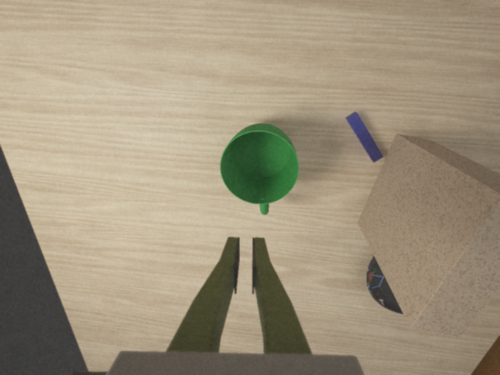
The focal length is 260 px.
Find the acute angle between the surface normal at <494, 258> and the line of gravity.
0 deg
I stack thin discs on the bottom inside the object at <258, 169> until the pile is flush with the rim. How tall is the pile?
6.5 cm
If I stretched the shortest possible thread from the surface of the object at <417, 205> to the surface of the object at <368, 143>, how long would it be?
0.7 cm
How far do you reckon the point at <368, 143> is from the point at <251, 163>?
15.0 cm
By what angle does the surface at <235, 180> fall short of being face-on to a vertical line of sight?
86 deg
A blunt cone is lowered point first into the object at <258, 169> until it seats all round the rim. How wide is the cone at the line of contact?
8.5 cm
